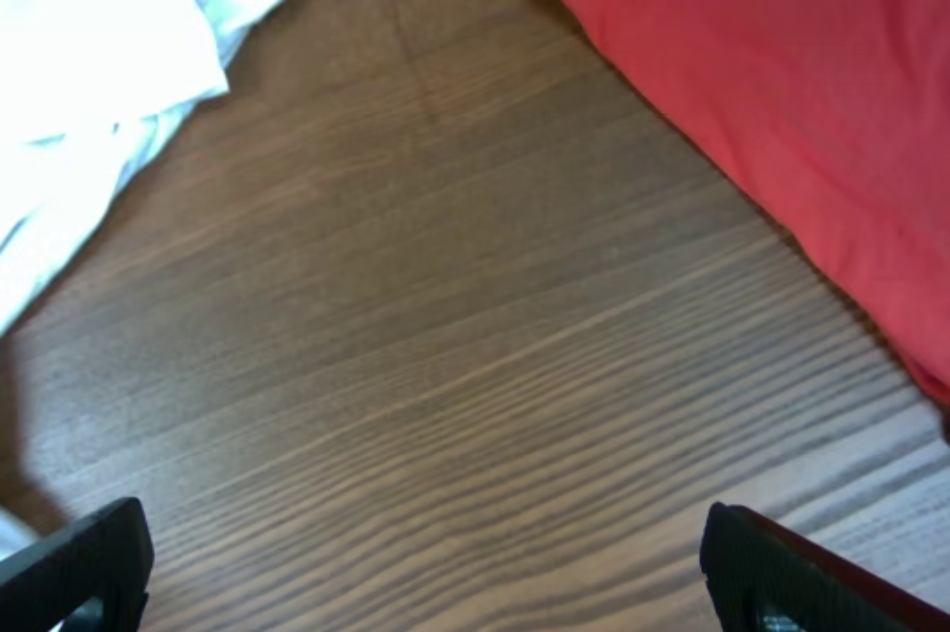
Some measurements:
Looking at the image, is the white cloth @ (x=43, y=91) situated on the gripper's left or right? left
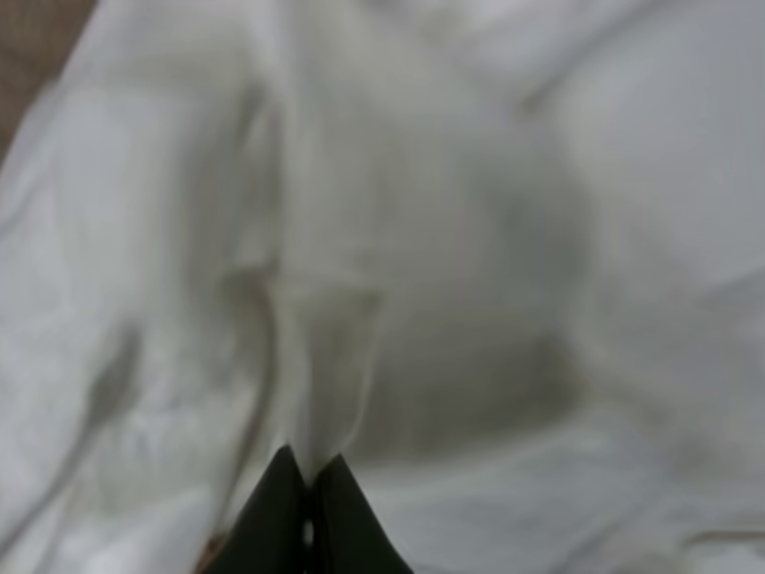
Looking at the image, is the white cloth @ (x=410, y=233) situated on the gripper's left or right? right
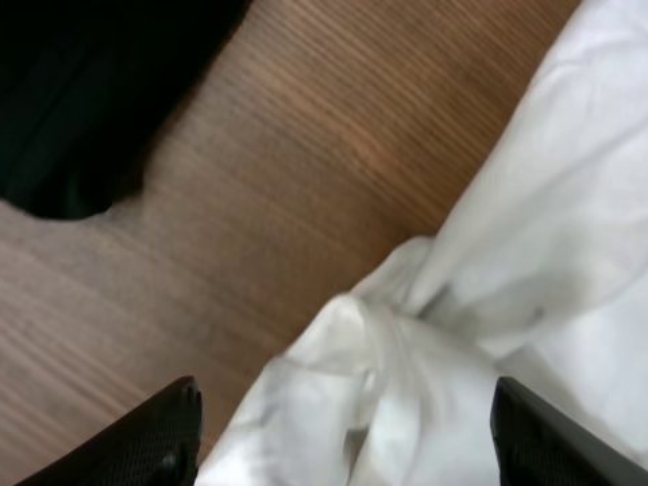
Looking at the image, is the white cloth @ (x=590, y=285) situated on the gripper's left or right? right
